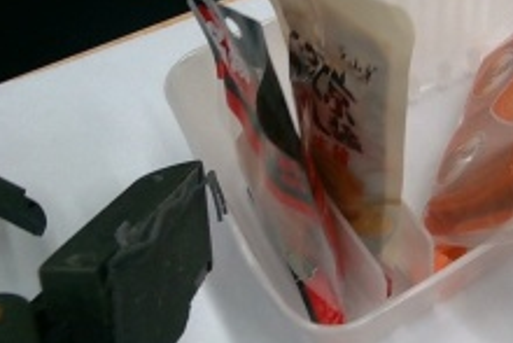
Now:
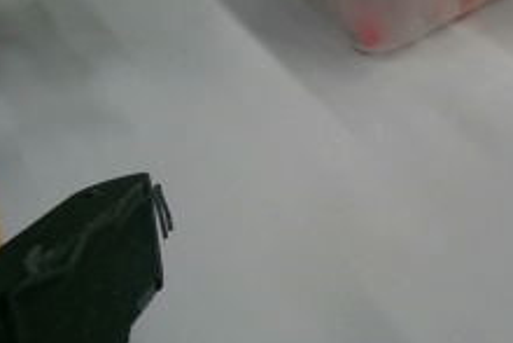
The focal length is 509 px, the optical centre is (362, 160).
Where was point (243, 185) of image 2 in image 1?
out of view
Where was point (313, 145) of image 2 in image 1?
out of view
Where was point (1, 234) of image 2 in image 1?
out of view
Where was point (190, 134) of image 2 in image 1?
out of view
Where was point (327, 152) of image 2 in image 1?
out of view
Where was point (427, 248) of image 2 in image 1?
out of view
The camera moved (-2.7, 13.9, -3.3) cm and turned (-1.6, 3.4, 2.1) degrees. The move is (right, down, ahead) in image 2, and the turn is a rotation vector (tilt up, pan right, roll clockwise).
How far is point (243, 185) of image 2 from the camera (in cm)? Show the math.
Same point in image 1: out of view, so can't triangulate
Depth by eye ≈ 22.8 cm
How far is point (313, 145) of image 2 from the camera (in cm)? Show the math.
Same point in image 1: out of view, so can't triangulate
Depth by eye ≈ 24.0 cm
